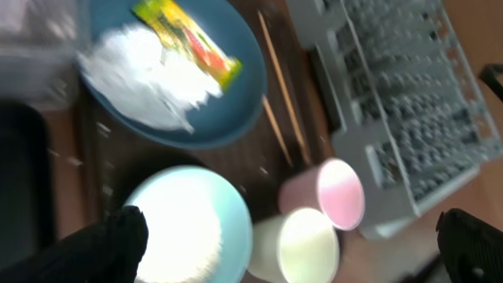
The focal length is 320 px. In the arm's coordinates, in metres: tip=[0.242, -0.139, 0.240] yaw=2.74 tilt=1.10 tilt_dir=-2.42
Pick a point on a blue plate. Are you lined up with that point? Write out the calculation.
Blue plate: pixel (223, 119)
Going straight down, the gripper lands at: (99, 254)
Gap right in the image ≈ 0.090 m
Gap up in the image ≈ 0.150 m
Image right, in the arm's axes = (cos(yaw), sin(yaw)) = (cos(2.74), sin(2.74)) = (-0.920, 0.391)
Image up, in the arm's axes = (-sin(yaw), cos(yaw)) = (-0.391, -0.920)
Move = gap right · image right + gap up · image up = 0.090 · (-0.920, 0.391) + 0.150 · (-0.391, -0.920) = (-0.141, -0.103) m
Target = tip + move = (0.242, -0.139) + (-0.141, -0.103) = (0.101, -0.242) m
Distance to move = √((-0.141)² + (-0.103)²) = 0.175 m
Lined up (within 0.02 m)? 0.175 ≥ 0.02, so no
